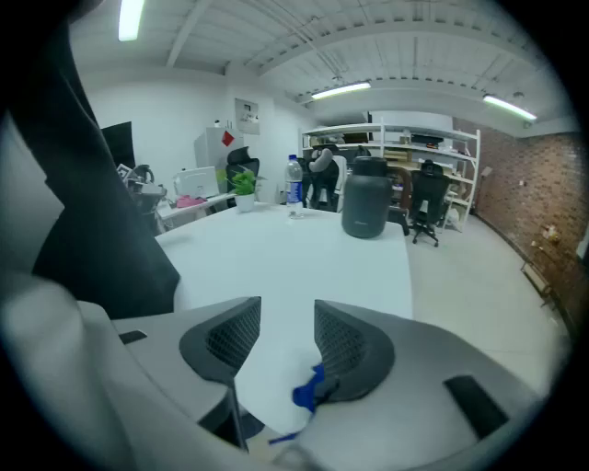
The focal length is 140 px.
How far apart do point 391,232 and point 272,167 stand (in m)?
2.871

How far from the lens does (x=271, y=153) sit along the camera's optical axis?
2683mm

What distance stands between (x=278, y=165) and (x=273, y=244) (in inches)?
117.59

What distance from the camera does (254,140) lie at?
88.20 inches

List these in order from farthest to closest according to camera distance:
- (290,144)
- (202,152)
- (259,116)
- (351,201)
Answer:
(290,144)
(259,116)
(202,152)
(351,201)

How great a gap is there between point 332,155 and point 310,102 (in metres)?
3.211

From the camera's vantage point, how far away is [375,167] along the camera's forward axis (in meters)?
0.309

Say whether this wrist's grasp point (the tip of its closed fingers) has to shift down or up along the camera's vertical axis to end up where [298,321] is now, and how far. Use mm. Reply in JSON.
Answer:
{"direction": "down", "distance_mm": 78}

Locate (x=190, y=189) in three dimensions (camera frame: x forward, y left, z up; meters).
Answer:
(0.943, 0.824, 0.340)

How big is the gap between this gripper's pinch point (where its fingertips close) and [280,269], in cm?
18.3

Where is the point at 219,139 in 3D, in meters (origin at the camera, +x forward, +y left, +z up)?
(1.397, 0.892, 1.122)

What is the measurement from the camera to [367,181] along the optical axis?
0.320 metres

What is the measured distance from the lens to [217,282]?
0.252 m

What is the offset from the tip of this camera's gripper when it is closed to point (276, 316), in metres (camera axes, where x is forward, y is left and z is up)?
(0.082, 0.017, -0.076)

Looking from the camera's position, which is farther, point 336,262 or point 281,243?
point 281,243

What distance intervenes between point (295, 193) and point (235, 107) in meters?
2.482

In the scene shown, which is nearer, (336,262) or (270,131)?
(336,262)

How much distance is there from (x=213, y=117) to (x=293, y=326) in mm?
2706

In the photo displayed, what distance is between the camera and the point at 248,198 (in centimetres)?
63.7

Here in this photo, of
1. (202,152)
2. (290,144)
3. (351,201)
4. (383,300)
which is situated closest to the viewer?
(383,300)

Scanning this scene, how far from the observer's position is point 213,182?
1079mm

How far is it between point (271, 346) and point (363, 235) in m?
0.350

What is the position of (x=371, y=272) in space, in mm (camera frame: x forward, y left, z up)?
(258, -162, -86)

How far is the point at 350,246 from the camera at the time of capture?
0.353 metres

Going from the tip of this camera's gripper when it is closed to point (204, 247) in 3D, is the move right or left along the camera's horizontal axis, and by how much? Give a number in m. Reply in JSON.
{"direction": "left", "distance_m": 0.256}

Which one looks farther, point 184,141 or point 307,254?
point 184,141

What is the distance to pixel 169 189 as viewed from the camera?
1509mm
